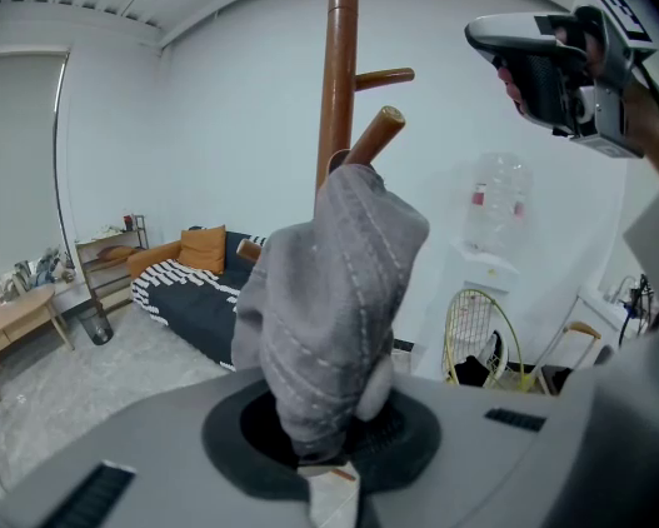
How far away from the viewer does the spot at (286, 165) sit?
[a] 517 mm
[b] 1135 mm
b
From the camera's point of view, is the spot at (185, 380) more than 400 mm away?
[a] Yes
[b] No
a
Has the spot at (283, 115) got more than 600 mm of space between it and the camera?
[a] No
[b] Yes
b
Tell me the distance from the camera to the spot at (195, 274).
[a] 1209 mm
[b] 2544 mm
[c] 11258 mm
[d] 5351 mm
a
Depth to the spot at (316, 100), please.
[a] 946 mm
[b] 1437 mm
a
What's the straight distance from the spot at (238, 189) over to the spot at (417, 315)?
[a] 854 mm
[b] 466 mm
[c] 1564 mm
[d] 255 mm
c
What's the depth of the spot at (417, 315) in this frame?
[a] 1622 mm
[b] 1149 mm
b
